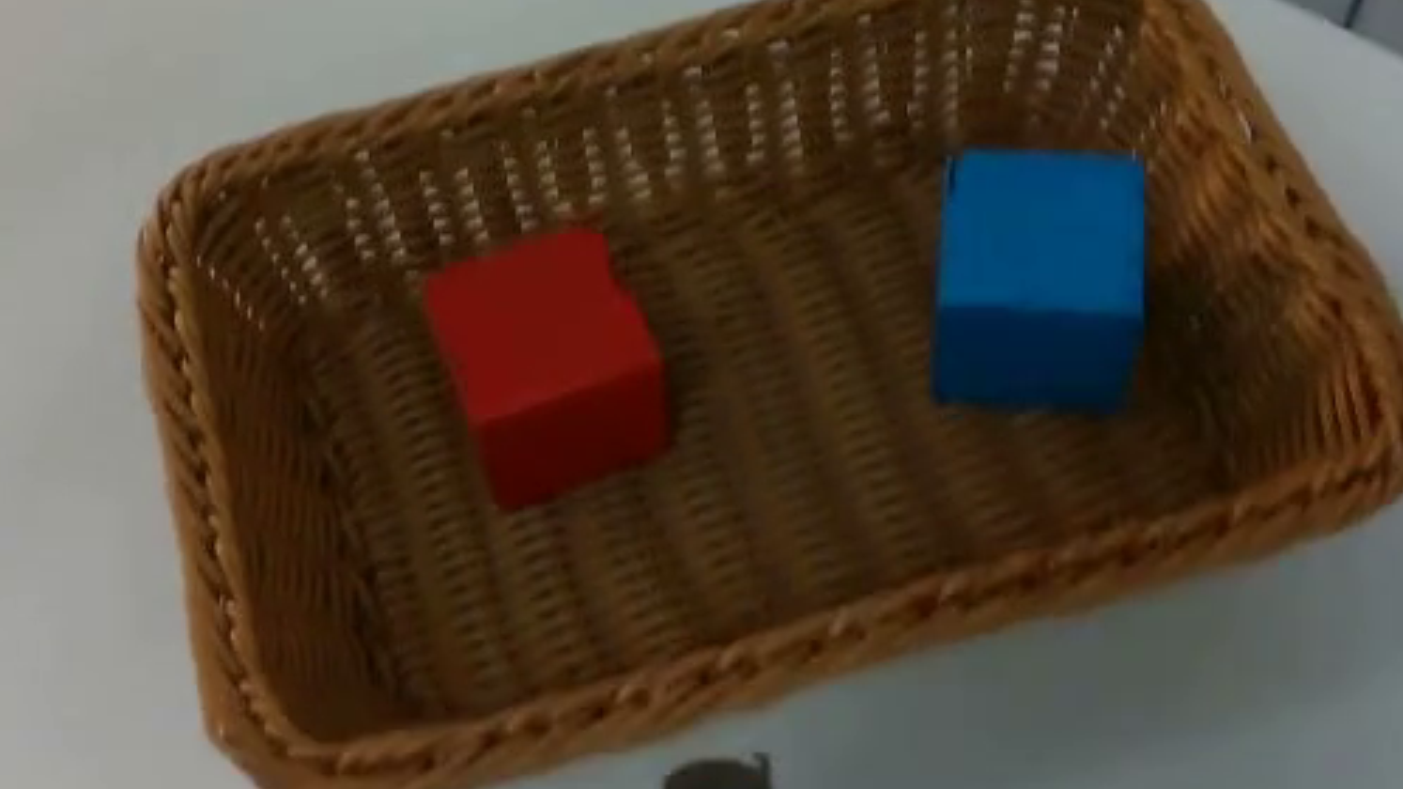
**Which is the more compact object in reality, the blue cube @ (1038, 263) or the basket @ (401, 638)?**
the blue cube

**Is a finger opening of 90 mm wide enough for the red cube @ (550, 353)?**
yes

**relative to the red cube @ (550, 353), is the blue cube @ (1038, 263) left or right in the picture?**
right

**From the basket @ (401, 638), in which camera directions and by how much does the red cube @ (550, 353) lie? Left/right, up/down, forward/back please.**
right: 40 mm, up: 73 mm and back: 20 mm

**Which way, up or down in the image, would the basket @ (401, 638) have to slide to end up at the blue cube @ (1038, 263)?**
up

